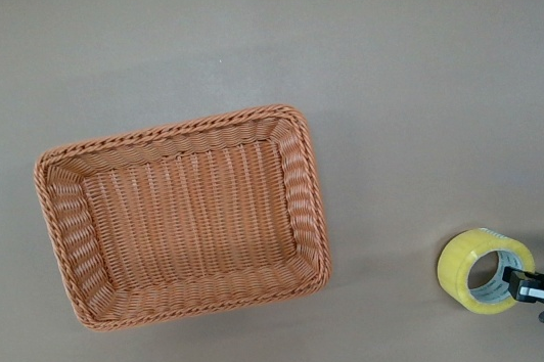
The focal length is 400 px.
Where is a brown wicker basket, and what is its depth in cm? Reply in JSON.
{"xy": [187, 218], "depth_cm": 55.0}
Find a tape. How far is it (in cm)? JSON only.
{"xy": [488, 300], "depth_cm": 54.9}
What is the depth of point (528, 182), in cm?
55.4
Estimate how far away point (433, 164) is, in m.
0.545
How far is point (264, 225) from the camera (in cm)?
55.5
